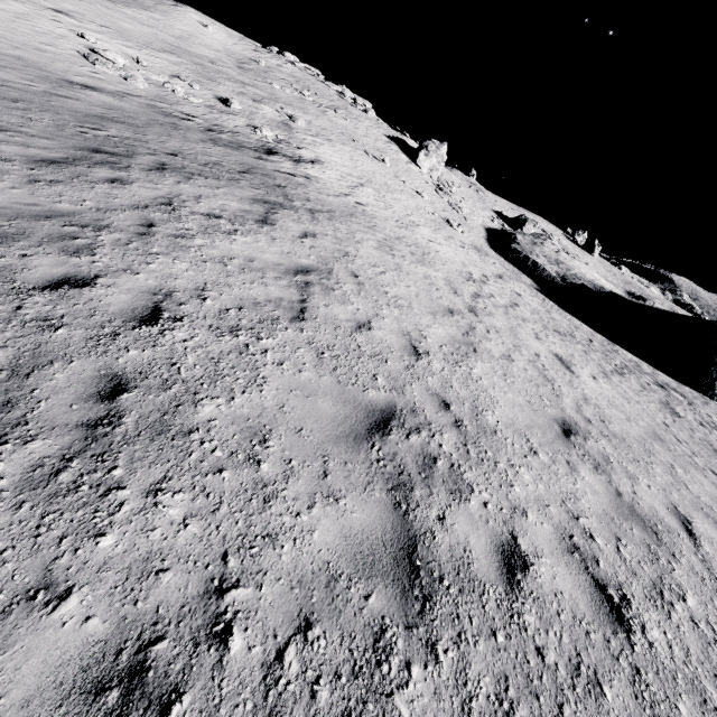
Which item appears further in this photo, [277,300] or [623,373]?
[623,373]

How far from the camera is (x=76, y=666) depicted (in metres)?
1.85

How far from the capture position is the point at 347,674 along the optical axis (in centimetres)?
223

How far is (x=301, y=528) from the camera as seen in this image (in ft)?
9.56

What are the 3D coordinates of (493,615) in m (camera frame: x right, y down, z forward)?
(1.10, 2.09, 2.91)

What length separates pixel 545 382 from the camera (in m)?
8.25

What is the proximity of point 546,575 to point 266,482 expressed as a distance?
282cm

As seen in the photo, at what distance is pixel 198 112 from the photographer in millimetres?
17344

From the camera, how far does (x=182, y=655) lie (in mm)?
2023

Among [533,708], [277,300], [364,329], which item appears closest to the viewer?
[533,708]

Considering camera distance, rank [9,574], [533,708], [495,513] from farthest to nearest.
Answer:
[495,513] → [533,708] → [9,574]

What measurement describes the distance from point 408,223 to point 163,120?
38.0 ft

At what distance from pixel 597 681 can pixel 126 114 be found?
17.4 meters

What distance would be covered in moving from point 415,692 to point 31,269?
18.8ft

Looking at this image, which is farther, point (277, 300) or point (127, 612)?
point (277, 300)

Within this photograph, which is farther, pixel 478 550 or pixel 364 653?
pixel 478 550

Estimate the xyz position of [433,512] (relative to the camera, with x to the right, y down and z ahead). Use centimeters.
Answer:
(74, 153, 356)

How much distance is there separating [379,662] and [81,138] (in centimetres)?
1180

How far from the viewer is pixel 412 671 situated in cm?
238

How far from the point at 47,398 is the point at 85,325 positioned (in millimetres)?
1148

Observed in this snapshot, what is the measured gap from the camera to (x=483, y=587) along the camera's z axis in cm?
309

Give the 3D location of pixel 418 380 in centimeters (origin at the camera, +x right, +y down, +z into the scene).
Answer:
(95, 34, 566)

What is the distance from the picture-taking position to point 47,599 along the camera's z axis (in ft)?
6.61
